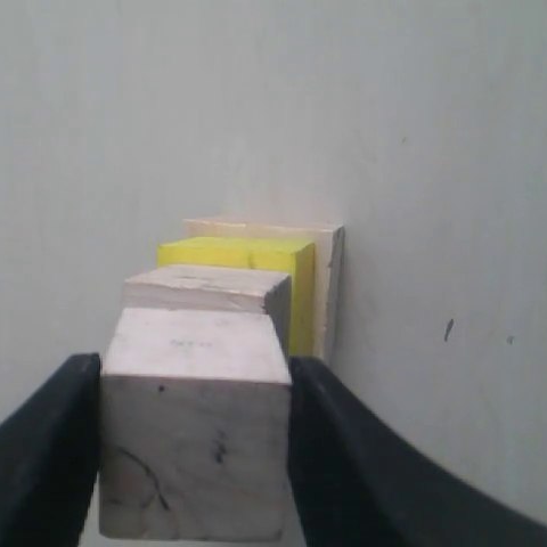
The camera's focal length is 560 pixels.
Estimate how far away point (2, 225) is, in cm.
42.6
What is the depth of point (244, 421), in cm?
8.9
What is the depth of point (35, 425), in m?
0.087
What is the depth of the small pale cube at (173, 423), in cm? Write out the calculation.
Physical size ≈ 3.6 cm
Edge pixels: (101, 422), (287, 427)
Size in pixels = √((287 − 101)² + (427 − 422)²) = 186 px
Depth = focal length × physical size ÷ size in pixels = 560 × 3.6 ÷ 186 = 10.8 cm
